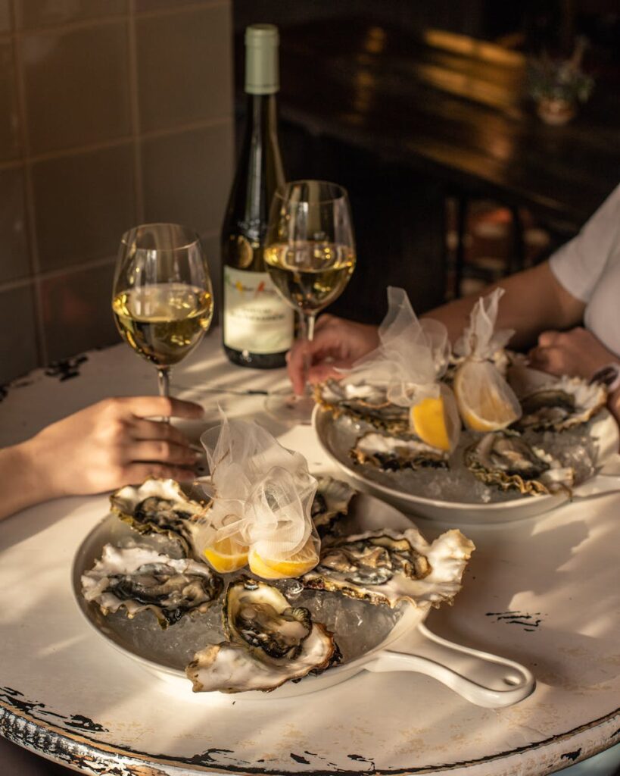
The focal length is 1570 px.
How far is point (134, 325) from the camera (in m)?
1.271
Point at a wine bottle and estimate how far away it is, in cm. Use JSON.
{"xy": [250, 220], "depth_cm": 156.5}
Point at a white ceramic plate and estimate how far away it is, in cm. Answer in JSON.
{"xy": [380, 658], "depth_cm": 106.9}
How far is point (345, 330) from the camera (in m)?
1.532
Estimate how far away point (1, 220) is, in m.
1.693
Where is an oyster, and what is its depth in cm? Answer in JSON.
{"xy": [393, 567], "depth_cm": 110.1}
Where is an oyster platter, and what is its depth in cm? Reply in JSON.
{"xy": [250, 608], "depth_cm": 107.0}
